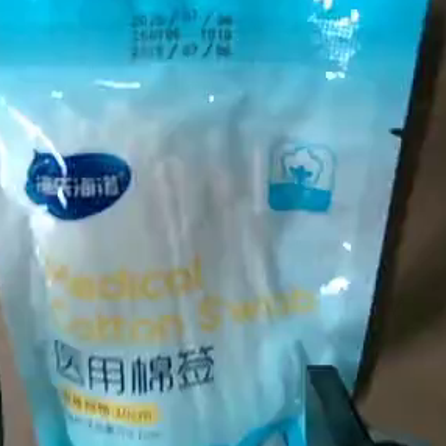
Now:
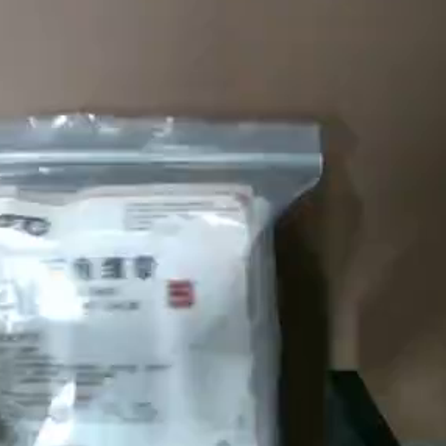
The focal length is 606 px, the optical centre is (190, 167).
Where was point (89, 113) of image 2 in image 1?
out of view
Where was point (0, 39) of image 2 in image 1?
out of view
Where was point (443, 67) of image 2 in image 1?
out of view
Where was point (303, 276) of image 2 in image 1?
out of view
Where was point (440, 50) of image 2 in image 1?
out of view
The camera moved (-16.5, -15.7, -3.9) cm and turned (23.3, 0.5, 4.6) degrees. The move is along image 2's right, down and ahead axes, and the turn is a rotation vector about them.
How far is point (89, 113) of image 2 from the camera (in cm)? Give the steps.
Match in image 1: out of view, so can't triangulate
Estimated depth ~ 15.2 cm
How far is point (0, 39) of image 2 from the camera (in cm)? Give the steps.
Match in image 1: out of view, so can't triangulate
Estimated depth ~ 15.1 cm
